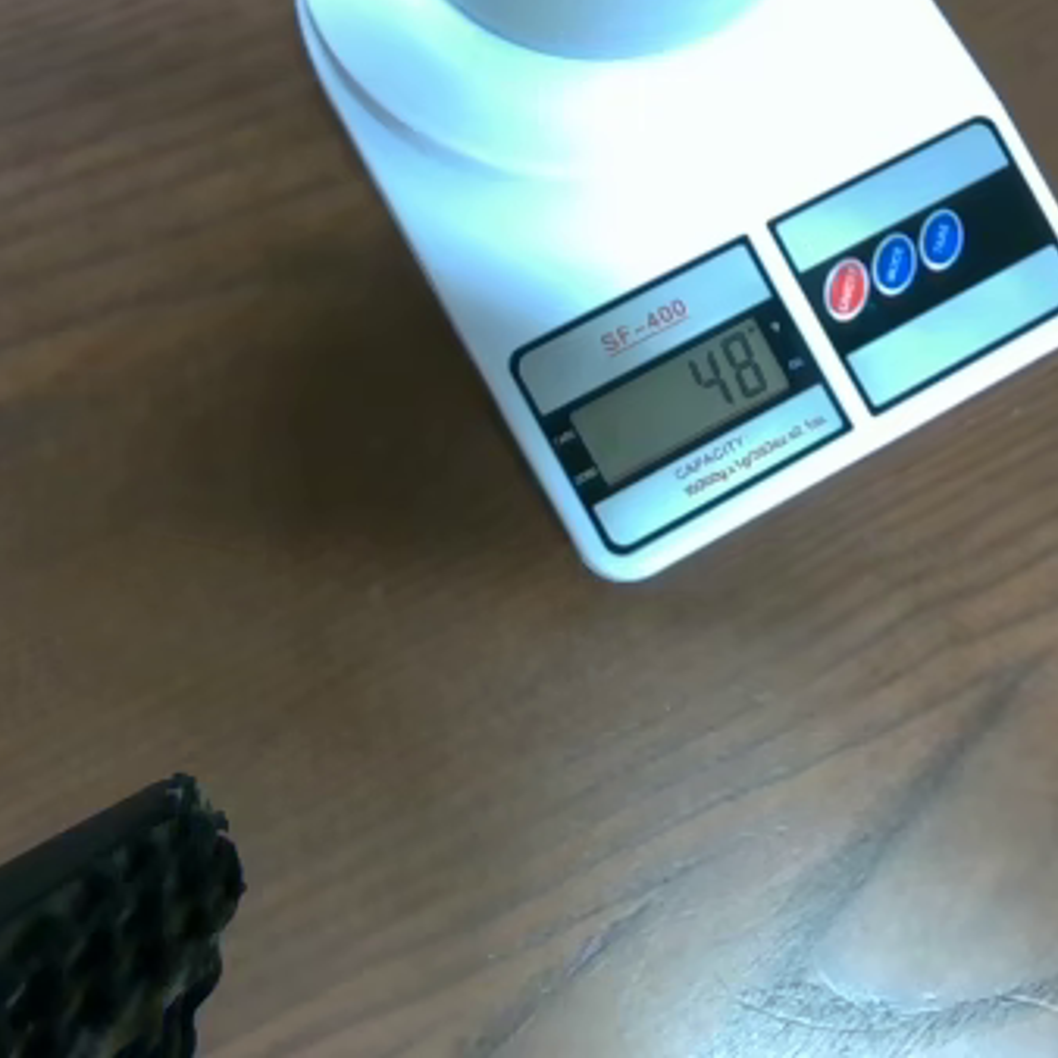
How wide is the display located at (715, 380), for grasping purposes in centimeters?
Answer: about 1.9 centimetres
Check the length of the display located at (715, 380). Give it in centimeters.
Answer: about 5.1 centimetres
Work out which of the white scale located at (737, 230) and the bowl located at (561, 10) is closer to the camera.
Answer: the bowl
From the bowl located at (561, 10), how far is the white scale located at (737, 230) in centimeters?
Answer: about 6.8 centimetres
